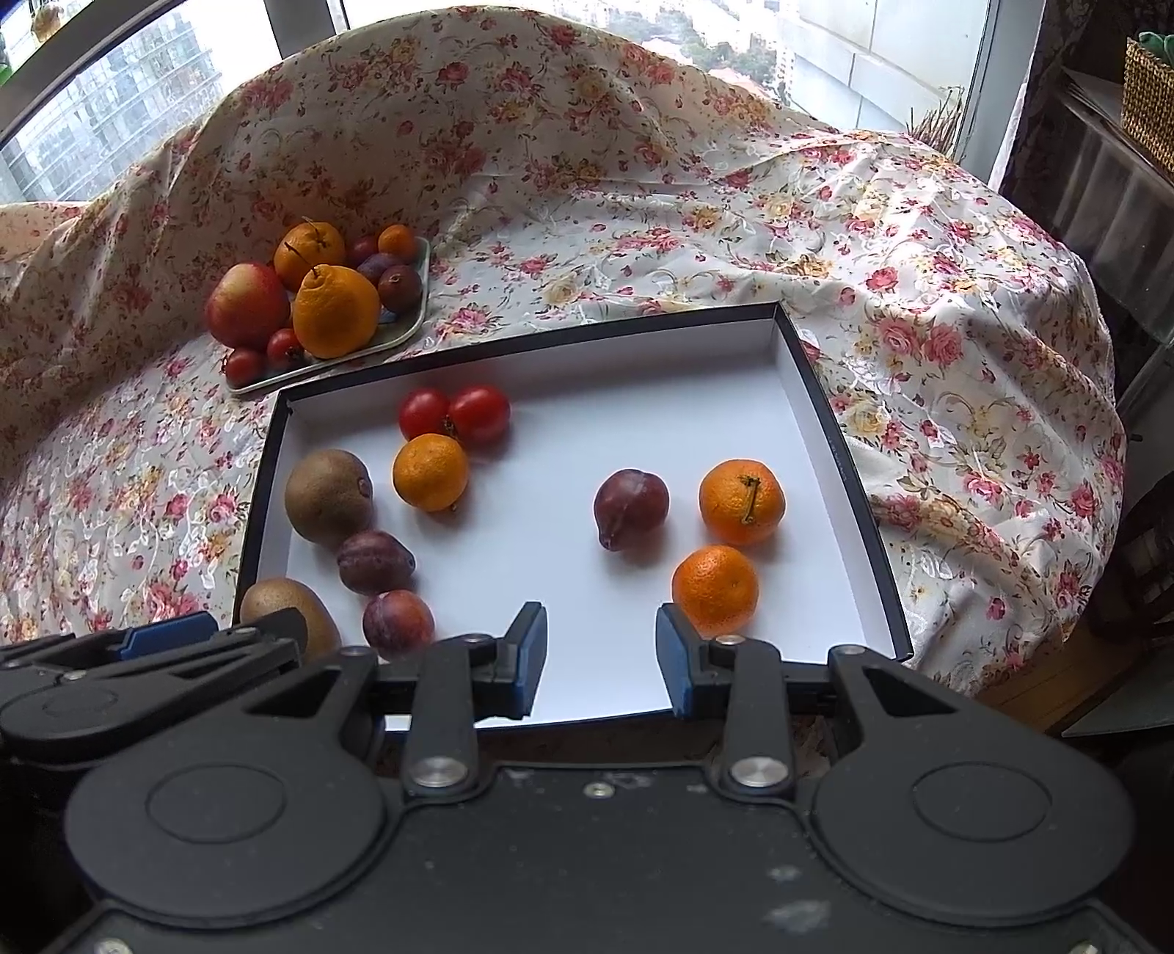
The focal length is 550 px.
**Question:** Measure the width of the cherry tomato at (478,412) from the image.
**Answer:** 3.5 cm

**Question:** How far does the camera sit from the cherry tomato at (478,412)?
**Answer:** 29.9 cm

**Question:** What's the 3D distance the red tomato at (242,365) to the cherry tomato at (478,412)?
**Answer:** 23.0 cm

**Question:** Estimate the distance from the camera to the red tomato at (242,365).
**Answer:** 35.9 cm

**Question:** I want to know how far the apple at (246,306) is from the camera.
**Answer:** 34.6 cm

